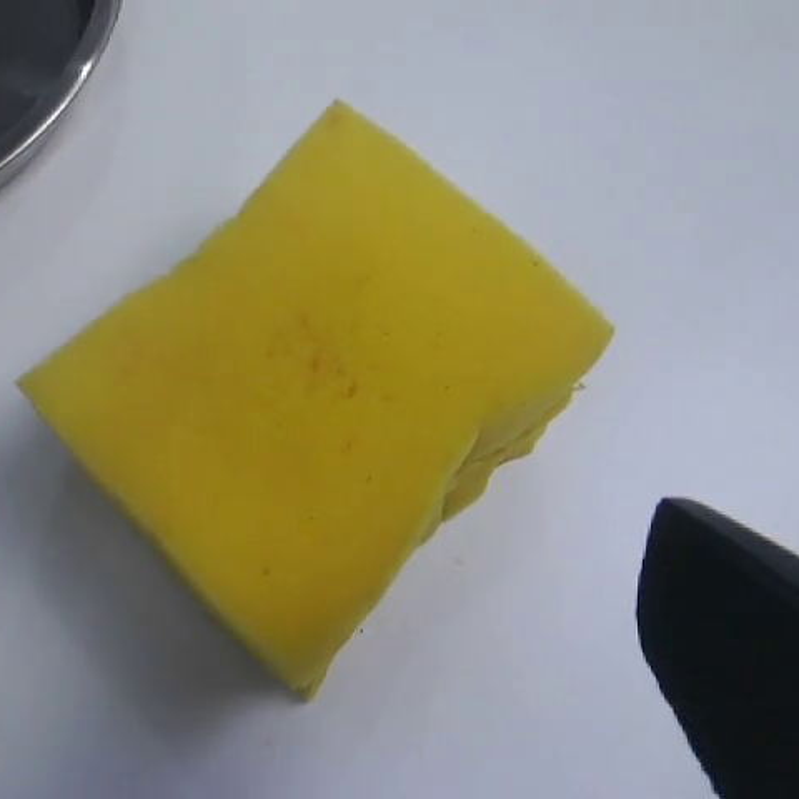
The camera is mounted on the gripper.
Please say distance from gripper finger tip until the thick yellow sponge at (317, 383). [metres] No need to be exact.
0.08 metres.
